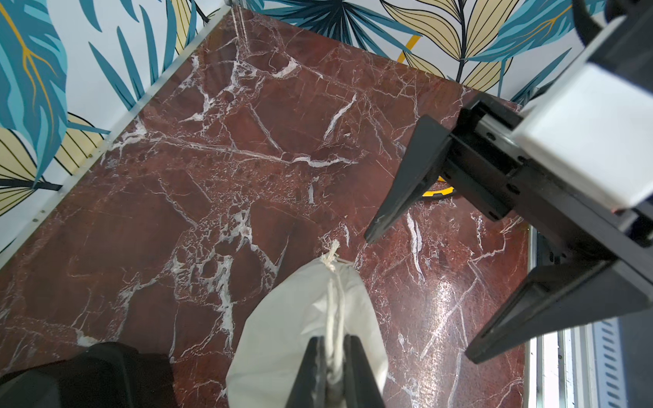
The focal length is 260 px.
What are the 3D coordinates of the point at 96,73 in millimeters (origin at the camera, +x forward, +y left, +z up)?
(423, 369, 197)

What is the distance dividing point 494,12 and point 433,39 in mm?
115

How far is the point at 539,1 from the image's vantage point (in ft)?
1.46

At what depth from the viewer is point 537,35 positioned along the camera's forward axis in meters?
0.49

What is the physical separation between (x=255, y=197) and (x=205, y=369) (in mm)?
226

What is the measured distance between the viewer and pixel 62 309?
346 mm

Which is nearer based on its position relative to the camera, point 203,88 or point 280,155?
point 280,155

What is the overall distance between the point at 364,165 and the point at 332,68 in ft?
0.76

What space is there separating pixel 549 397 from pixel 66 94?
792mm

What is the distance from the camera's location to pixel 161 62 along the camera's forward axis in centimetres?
52.8

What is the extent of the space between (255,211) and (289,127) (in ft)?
0.54

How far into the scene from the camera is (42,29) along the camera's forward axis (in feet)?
1.14

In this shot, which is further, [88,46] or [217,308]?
[88,46]

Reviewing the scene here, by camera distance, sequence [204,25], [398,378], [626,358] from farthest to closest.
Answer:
[204,25]
[626,358]
[398,378]

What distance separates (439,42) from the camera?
56.1cm

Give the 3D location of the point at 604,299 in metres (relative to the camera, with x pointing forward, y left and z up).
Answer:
(0.112, -0.123, -0.039)

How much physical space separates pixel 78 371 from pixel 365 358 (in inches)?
9.59

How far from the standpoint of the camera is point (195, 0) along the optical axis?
55.5 centimetres

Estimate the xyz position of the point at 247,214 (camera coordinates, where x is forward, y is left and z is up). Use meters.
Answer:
(0.410, 0.124, -0.015)

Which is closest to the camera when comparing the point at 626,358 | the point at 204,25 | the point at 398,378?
the point at 398,378

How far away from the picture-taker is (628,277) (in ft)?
0.35

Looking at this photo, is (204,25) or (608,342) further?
(204,25)

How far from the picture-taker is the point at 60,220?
0.39 m
